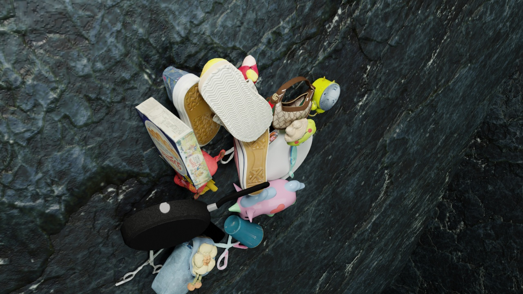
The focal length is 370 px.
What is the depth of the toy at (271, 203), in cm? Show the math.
Edges: (240, 216), (303, 183)
Real span parallel to the image plane ~ 20.5 cm
Apparent span = sqrt((303 - 240)**2 + (216 - 183)**2) = 71 px
Distance = focal length * real span / apparent span = 370 * 20.5 / 71 = 106.8 cm
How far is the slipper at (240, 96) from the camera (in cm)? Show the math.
Edges: (205, 64), (260, 136)
Real span parallel to the image plane ~ 18.3 cm
Apparent span = sqrt((260 - 205)**2 + (136 - 64)**2) = 91 px
Distance = focal length * real span / apparent span = 370 * 18.3 / 91 = 74.4 cm
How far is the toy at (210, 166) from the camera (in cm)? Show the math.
Edges: (174, 182), (225, 150)
Real span parallel to the image plane ~ 13.8 cm
Apparent span = sqrt((225 - 174)**2 + (182 - 150)**2) = 60 px
Distance = focal length * real span / apparent span = 370 * 13.8 / 60 = 85.1 cm
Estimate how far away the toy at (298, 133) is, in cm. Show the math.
Edges: (285, 141), (313, 120)
Real span parallel to the image plane ~ 9.0 cm
Apparent span = sqrt((313 - 285)**2 + (141 - 120)**2) = 35 px
Distance = focal length * real span / apparent span = 370 * 9.0 / 35 = 95.1 cm
